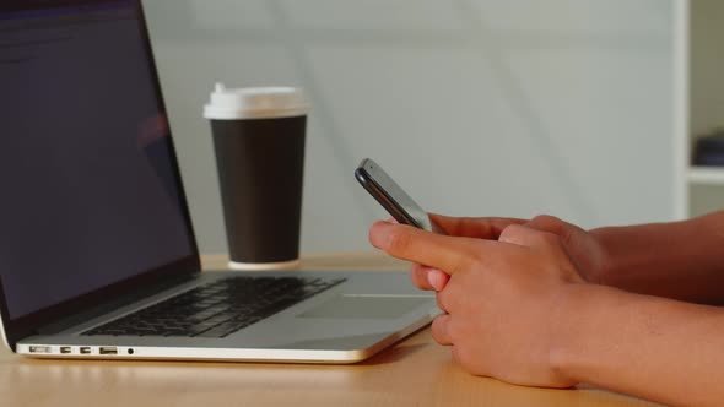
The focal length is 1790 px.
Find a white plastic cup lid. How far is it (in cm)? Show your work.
Pixel: (255, 103)
Endpoints: (204, 107), (306, 102)
Span in pixels = √((306 - 204)² + (107 - 102)²) = 102 px
Actual span ≈ 9.3 cm
Distance = focal length · actual span / span in pixels = 1790 · 9.3 / 102 = 163.2 cm
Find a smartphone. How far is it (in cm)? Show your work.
Pixel: (393, 196)
Endpoints: (357, 167), (444, 233)
Span in pixels = √((444 - 357)² + (233 - 167)²) = 109 px
Actual span ≈ 7.6 cm
Distance = focal length · actual span / span in pixels = 1790 · 7.6 / 109 = 124.8 cm
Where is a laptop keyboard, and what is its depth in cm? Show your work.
Pixel: (217, 308)
Endpoints: (85, 332), (342, 281)
Span in pixels = √((342 - 85)² + (332 - 281)²) = 262 px
Actual span ≈ 20.0 cm
Distance = focal length · actual span / span in pixels = 1790 · 20.0 / 262 = 136.6 cm
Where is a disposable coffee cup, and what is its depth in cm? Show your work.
Pixel: (260, 172)
Endpoints: (253, 88), (265, 267)
Span in pixels = √((265 - 253)² + (267 - 88)²) = 179 px
Actual span ≈ 16.4 cm
Distance = focal length · actual span / span in pixels = 1790 · 16.4 / 179 = 164.0 cm
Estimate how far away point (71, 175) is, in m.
1.39
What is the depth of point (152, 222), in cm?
150.0
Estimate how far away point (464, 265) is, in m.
1.19
